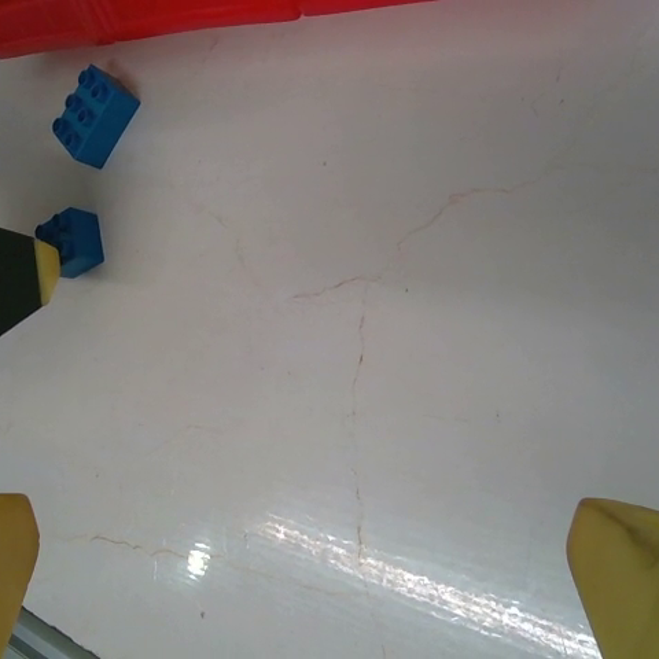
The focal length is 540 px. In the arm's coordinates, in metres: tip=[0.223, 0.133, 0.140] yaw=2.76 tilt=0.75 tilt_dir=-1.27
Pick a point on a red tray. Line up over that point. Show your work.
Red tray: at (15, 28)
Where the gripper would land: (474, 444)
Error right in the image ~ -0.251 m
Error up in the image ~ 0.233 m
Image right, in the arm's axes = (cos(yaw), sin(yaw)) = (cos(2.76), sin(2.76)) = (-0.928, 0.372)
Image up, in the arm's axes = (-sin(yaw), cos(yaw)) = (-0.372, -0.928)
Move = error right * image right + error up * image up = -0.251 * (-0.928, 0.372) + 0.233 * (-0.372, -0.928) = (0.146, -0.310) m
New position = tip + move = (0.223, 0.133) + (0.146, -0.310) = (0.369, -0.177) m
Length of the move = sqrt(0.146**2 + (-0.310)**2) = 0.343 m
Lined up already (within 0.02 m)? 0.343 >= 0.02, so no
